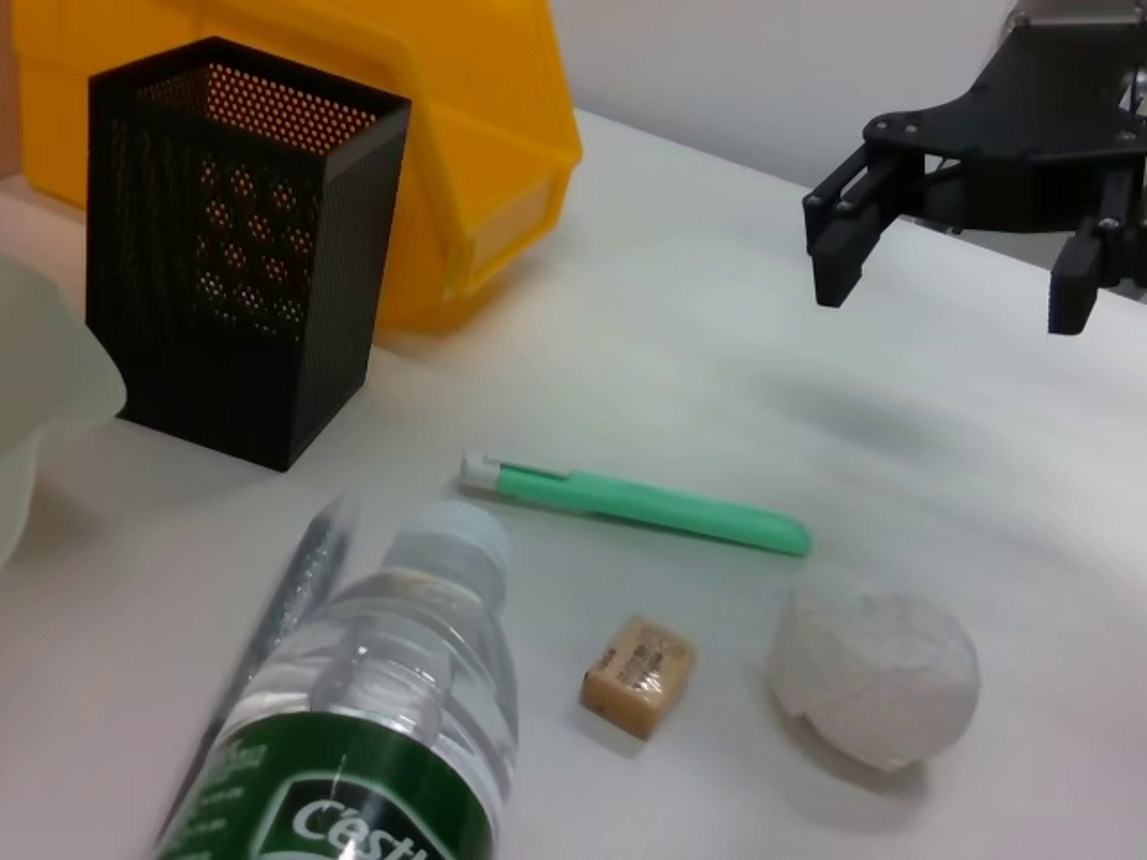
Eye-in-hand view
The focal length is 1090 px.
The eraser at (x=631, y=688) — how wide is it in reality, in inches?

0.9 inches

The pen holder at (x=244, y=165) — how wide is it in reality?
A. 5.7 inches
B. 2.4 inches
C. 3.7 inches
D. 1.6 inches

C

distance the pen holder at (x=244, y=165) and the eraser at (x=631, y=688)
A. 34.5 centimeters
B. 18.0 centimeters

B

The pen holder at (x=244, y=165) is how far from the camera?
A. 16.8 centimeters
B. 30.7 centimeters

B

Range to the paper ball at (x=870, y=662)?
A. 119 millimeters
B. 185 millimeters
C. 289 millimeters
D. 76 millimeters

C

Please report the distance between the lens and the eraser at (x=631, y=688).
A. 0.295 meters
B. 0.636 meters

A

